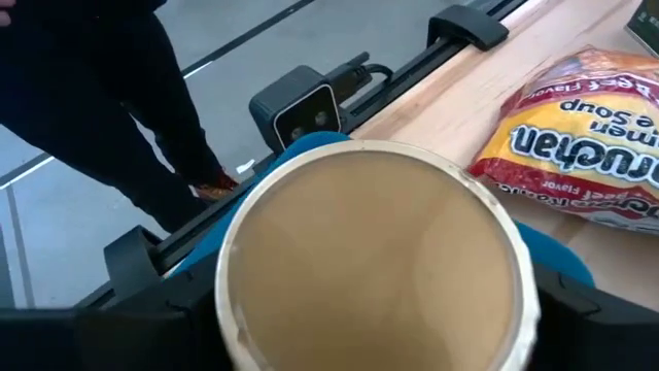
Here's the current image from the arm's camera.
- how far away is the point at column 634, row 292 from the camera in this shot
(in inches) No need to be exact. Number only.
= 6
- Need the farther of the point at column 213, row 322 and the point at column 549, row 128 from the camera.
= point at column 549, row 128
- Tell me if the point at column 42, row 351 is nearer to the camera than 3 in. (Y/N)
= Y
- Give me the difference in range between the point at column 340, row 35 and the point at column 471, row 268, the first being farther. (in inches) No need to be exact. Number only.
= 61
